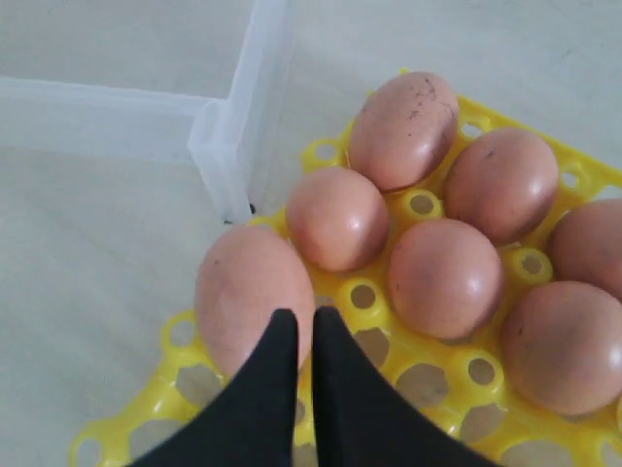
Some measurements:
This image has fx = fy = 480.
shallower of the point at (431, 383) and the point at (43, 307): The point at (431, 383).
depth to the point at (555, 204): 19.5 centimeters.
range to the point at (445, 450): 6.2 centimeters.
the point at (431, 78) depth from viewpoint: 20.3 centimeters.
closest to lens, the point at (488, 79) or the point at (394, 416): The point at (394, 416).
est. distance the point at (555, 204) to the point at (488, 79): 12.8 centimeters.
